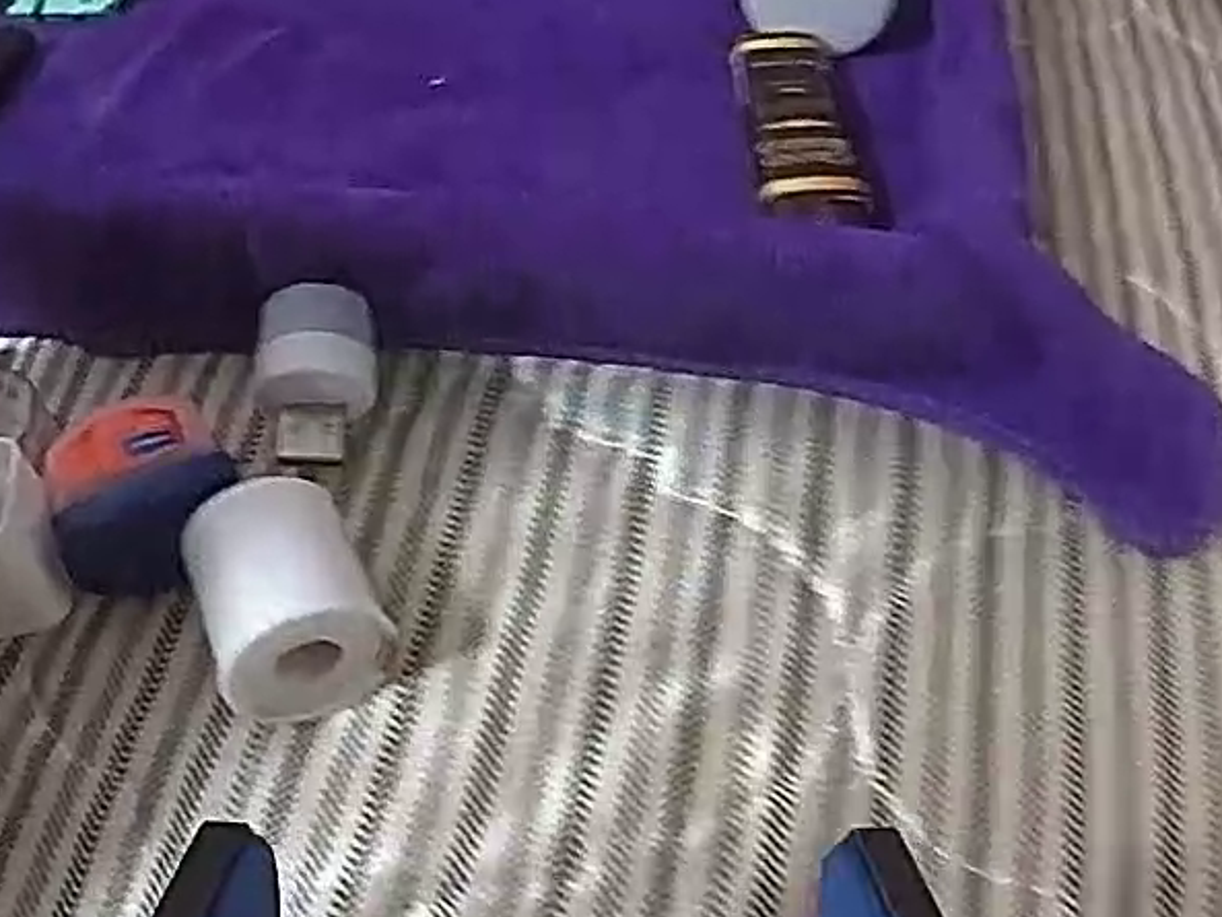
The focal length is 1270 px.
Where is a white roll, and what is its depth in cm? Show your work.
Pixel: (297, 631)
Edge pixels: (255, 479), (321, 713)
Size in pixels = √((321 - 255)² + (713 - 479)²) = 243 px
Real size ≈ 4.0 cm
Depth = focal length × real size / size in pixels = 1270 × 4.0 / 243 = 20.9 cm
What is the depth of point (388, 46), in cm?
32.0
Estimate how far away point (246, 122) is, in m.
0.306
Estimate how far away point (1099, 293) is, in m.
0.250
